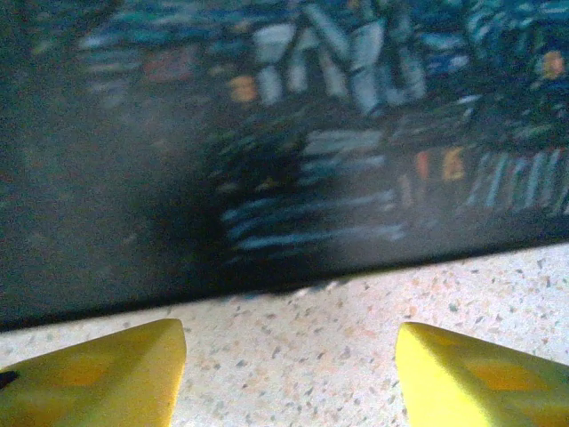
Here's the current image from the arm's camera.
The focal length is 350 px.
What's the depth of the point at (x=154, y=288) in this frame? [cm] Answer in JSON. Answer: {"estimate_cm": 12.6}
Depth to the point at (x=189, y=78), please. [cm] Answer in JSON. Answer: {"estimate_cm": 13.0}
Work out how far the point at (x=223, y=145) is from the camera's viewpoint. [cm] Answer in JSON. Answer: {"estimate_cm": 13.1}
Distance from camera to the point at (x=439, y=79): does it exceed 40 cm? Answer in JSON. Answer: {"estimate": false}
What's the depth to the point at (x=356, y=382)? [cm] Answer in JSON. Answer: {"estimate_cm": 13.5}
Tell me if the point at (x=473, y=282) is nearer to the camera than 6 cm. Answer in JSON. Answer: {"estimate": false}
